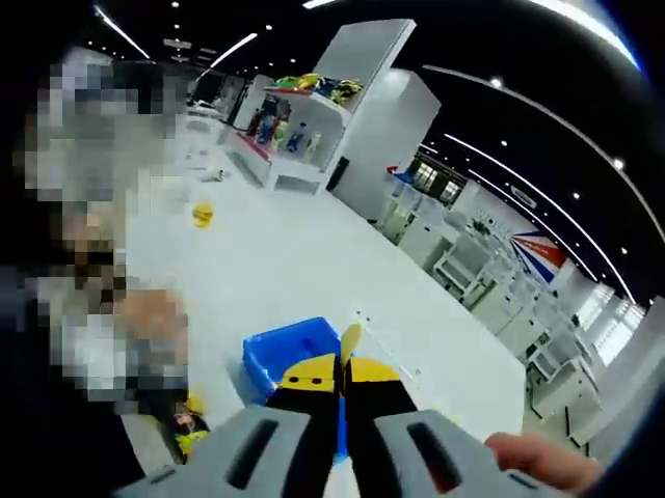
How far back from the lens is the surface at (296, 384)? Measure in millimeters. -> 73 mm.
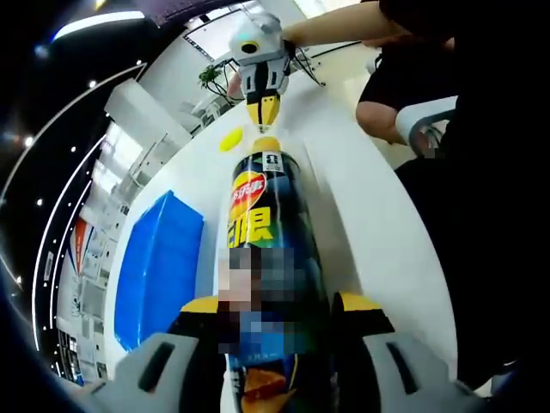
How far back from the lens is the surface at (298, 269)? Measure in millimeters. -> 93 mm.
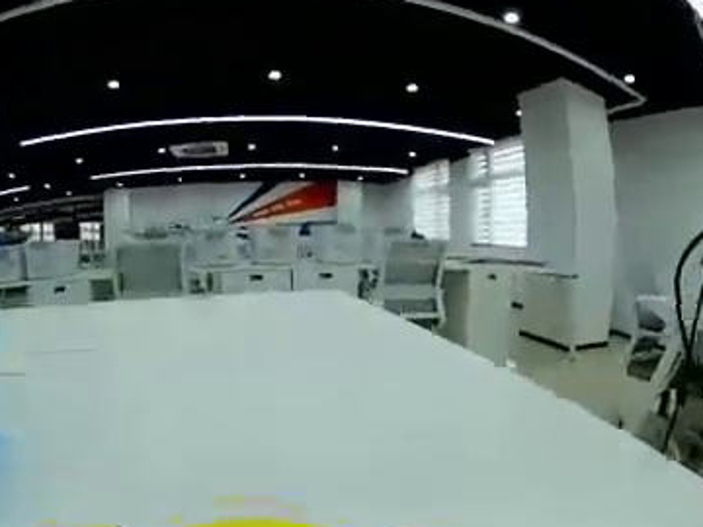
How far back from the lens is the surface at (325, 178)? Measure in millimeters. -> 5641 mm.
